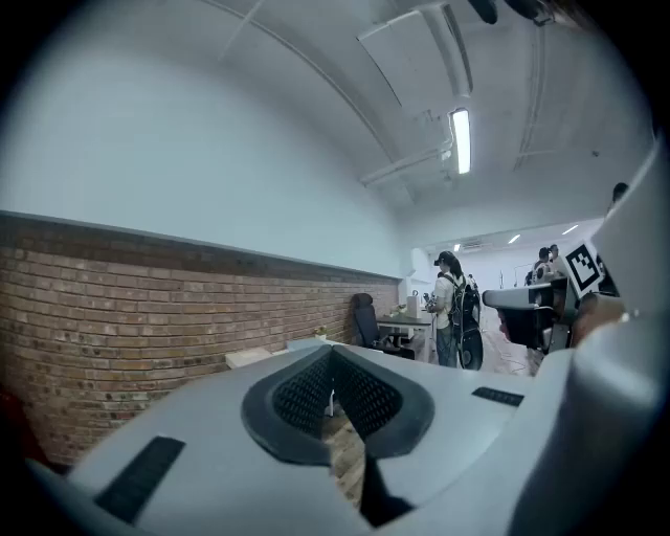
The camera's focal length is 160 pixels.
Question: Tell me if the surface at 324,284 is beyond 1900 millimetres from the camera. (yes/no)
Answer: no

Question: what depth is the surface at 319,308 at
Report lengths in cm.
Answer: roughly 143.1 centimetres

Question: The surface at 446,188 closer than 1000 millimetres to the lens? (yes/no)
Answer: no

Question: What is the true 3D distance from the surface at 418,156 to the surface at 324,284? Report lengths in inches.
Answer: roughly 76.2 inches

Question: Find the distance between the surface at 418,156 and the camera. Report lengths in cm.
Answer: roughly 157.5 centimetres

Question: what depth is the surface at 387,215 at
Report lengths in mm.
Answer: roughly 2959 millimetres

